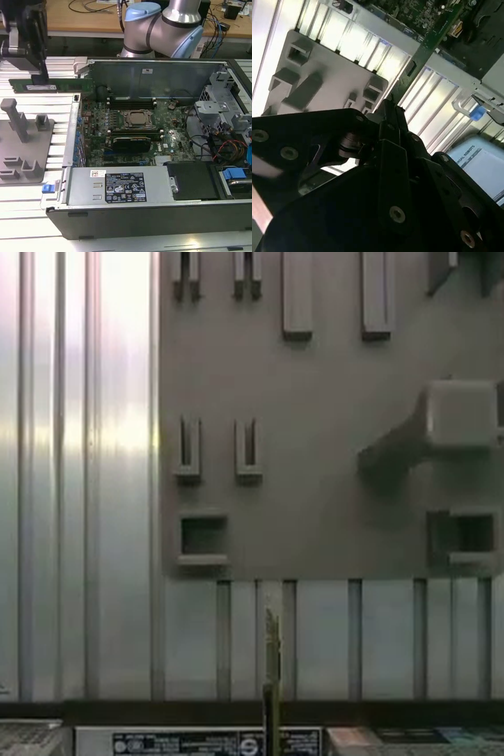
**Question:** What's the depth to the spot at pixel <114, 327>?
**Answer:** It's about 17.0 inches away.

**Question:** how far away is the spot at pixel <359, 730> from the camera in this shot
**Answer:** Its depth is about 15.6 inches.

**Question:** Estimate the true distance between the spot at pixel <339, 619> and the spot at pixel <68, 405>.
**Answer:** Approximately 8.2 inches.

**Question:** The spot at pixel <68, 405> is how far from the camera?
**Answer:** Maybe 16.8 inches.

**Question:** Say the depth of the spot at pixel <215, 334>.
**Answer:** Somewhere near 16.8 inches.

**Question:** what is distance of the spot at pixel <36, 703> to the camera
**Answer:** I'd say 16.0 inches.

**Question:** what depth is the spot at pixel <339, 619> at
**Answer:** Maybe 16.7 inches.

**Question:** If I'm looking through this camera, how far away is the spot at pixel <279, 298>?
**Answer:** Looks like 16.9 inches.

